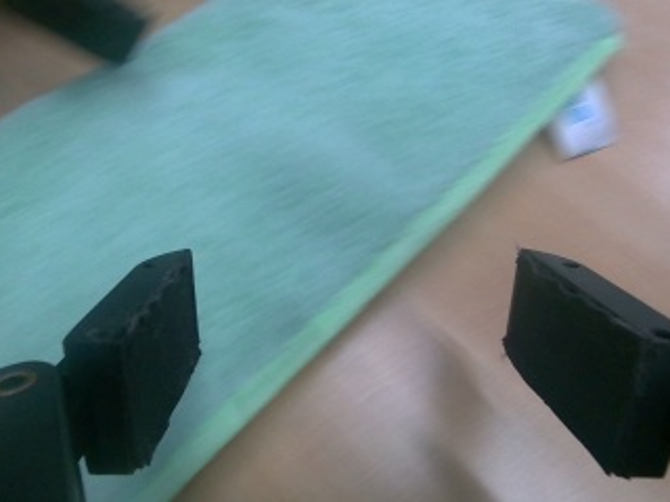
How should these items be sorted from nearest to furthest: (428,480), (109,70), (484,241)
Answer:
1. (428,480)
2. (484,241)
3. (109,70)

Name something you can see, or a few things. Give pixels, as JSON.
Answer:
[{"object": "small white label", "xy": [585, 118]}]

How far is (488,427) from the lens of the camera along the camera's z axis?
0.470 ft

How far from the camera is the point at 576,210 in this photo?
0.177m

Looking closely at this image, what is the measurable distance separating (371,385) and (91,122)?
0.522 feet

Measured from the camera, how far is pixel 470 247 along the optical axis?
0.559 feet

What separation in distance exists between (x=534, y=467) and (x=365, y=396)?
5.4 centimetres

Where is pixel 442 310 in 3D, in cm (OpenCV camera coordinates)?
(3.7, 2.1, 16.0)

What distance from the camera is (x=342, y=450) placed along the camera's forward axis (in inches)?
5.49

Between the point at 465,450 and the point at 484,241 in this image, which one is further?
the point at 484,241

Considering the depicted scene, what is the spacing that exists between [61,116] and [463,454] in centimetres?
20.5

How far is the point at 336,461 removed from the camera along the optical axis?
138 millimetres

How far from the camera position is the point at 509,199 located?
0.179 m

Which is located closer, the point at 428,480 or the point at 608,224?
the point at 428,480

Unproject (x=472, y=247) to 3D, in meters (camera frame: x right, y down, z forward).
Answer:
(0.050, -0.001, 0.170)

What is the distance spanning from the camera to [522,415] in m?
0.145

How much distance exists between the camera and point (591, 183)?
182 mm
